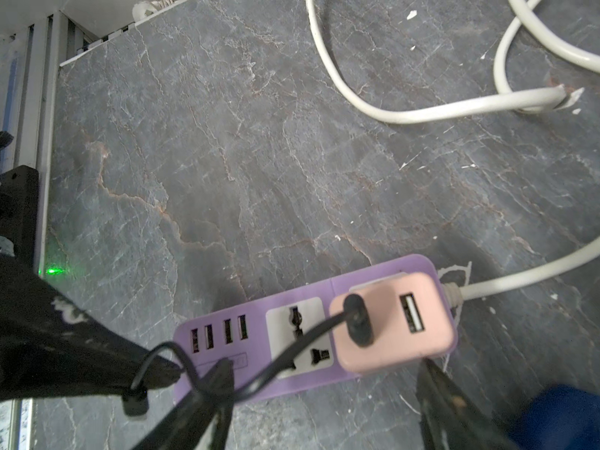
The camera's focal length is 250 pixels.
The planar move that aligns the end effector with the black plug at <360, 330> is 1.0 cm to the right and 2.0 cm up.
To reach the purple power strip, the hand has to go left.
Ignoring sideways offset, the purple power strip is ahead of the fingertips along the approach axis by 2.6 cm.
